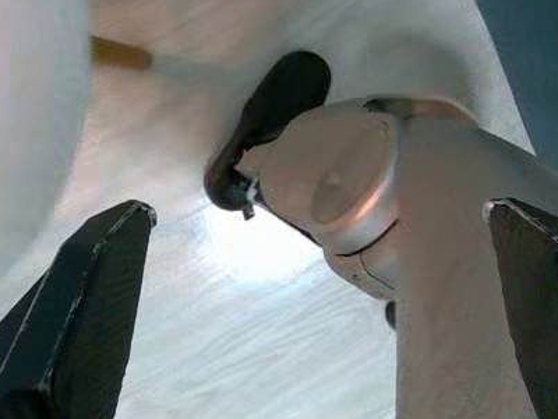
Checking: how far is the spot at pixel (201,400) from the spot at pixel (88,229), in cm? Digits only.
65.6

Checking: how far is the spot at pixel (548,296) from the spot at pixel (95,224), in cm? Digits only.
7.3

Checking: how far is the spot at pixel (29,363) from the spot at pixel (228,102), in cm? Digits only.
56.8

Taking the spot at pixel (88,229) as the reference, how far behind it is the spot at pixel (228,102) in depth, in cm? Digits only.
53.0

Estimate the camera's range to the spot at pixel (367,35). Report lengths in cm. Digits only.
63.0

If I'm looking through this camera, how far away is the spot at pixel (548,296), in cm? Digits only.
9.0

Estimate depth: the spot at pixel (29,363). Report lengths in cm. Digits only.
7.0

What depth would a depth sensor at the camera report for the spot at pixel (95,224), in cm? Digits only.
9.4

